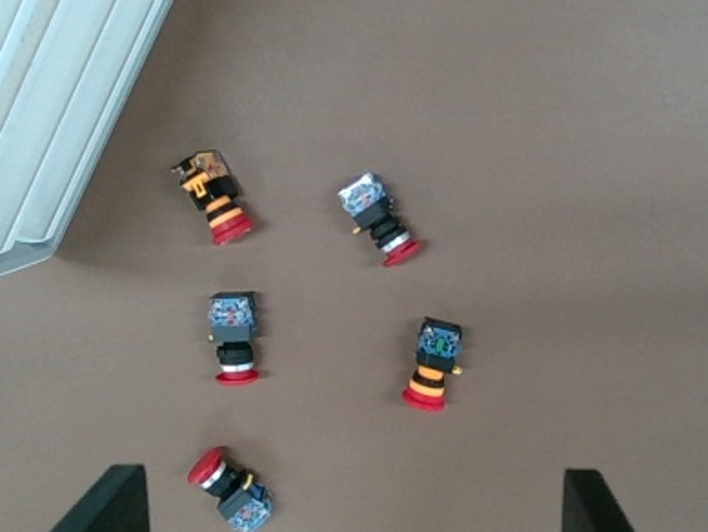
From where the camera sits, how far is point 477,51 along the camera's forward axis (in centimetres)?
58.5

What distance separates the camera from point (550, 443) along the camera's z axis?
642mm

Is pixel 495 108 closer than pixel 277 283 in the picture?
Yes

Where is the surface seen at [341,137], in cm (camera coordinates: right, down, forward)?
(-1.0, -11.1, 60.6)

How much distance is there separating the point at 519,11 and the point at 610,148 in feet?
0.46

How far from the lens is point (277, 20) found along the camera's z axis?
0.59m

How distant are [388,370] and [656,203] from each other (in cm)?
27.9

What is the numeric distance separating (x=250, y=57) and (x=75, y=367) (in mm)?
319

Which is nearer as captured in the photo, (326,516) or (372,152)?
(372,152)

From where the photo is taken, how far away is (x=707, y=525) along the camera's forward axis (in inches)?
25.52

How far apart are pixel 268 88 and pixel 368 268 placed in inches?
6.98

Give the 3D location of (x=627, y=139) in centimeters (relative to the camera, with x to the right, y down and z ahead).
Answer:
(23.6, -10.9, 59.0)

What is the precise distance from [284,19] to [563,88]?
243mm

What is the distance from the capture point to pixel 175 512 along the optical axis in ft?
2.22

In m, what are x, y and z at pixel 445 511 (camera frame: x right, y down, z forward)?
(0.086, 0.228, 0.660)

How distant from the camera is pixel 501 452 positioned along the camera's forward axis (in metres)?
0.65

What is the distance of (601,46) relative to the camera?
0.58 m

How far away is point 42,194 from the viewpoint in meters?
0.57

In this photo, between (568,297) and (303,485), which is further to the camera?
(303,485)

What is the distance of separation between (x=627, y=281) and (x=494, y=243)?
12.4 centimetres

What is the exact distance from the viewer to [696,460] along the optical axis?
0.64 m
